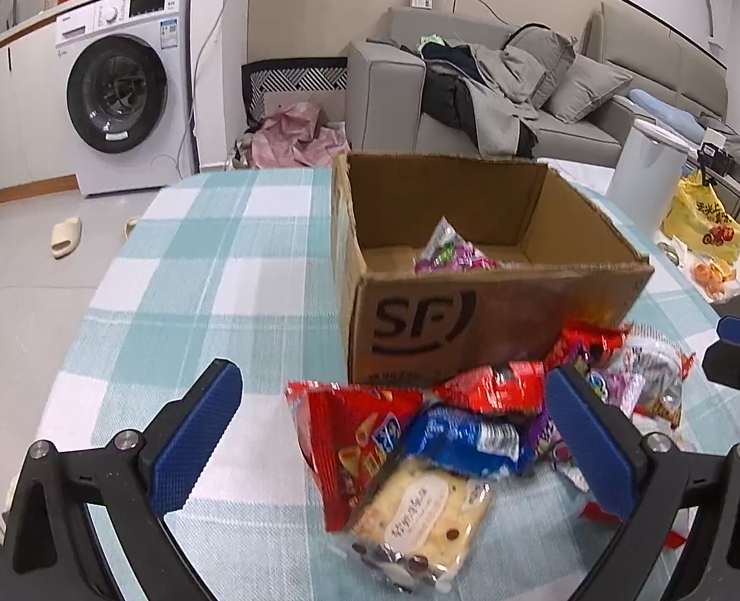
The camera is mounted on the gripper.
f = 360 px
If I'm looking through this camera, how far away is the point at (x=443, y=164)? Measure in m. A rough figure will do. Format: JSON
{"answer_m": 0.4}
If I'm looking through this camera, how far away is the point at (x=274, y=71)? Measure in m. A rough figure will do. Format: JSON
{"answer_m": 2.0}
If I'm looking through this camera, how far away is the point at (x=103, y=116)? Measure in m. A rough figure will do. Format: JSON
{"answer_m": 1.4}
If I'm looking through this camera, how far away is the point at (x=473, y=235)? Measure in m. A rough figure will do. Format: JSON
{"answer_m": 0.4}
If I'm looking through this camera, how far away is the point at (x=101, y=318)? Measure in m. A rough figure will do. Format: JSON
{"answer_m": 0.3}
